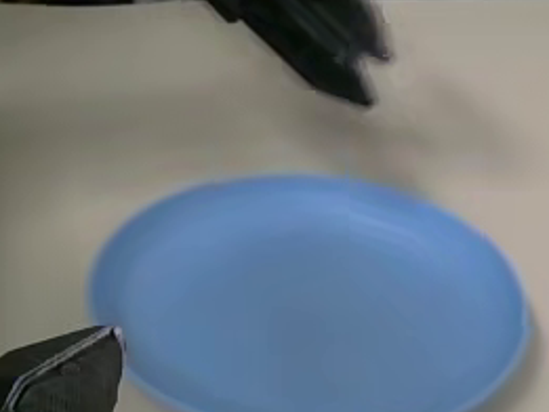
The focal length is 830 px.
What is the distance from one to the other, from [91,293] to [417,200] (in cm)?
16.7

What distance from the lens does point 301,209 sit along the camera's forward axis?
41.0 centimetres

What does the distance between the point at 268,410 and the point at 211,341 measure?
0.159 ft

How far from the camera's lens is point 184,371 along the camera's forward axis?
313 millimetres

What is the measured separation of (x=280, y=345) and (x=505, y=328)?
9.4cm

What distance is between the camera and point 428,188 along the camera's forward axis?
46.3cm

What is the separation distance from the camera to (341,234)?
0.40 meters

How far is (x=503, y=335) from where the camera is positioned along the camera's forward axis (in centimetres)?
33.5

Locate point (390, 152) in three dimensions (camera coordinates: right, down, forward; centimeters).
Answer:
(6.9, -3.1, 49.2)

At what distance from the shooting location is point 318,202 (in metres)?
0.41

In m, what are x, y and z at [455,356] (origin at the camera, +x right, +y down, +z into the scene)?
(0.073, 0.061, 0.328)

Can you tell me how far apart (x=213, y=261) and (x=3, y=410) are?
12.09 inches

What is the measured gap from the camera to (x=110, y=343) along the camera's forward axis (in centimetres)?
9.8

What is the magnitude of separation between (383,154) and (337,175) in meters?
0.04

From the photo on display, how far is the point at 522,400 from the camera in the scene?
0.32 m

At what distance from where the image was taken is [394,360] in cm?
32.4

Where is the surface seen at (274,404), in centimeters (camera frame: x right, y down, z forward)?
(0.0, 7.2, 29.7)
